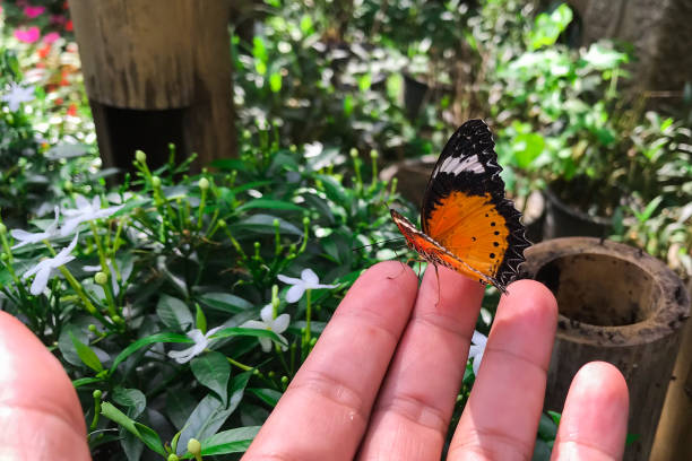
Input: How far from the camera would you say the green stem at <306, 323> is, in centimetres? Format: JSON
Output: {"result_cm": 42.6}
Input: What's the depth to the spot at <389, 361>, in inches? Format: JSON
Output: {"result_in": 17.2}
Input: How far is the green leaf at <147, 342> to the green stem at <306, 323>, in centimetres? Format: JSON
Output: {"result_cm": 7.5}
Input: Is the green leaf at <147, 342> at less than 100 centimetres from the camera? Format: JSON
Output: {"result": true}
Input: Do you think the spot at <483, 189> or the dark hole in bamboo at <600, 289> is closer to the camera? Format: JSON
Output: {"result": "spot at <483, 189>"}
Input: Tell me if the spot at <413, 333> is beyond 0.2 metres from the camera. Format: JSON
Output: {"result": true}
